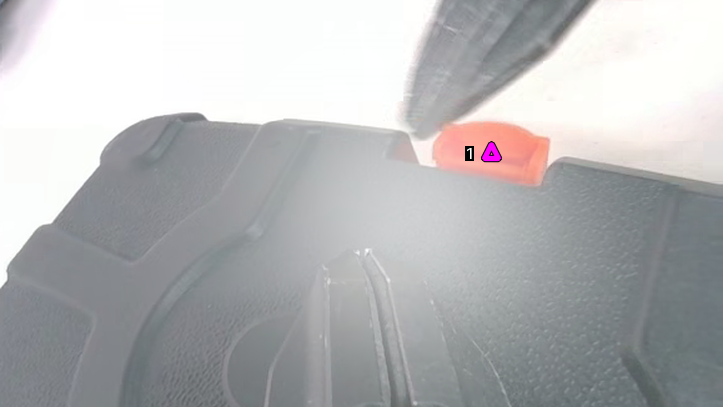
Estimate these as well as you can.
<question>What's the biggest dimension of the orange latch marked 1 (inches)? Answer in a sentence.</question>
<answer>The length of the orange latch marked 1 is about 1.0 inches.</answer>
